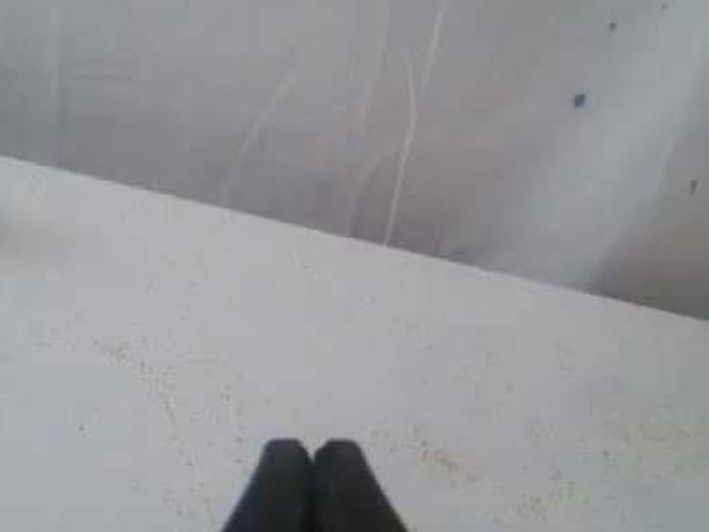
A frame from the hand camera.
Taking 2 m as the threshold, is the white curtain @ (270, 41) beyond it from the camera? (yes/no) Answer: No
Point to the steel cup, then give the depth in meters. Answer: Not in the image
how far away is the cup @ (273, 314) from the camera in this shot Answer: Cup not found
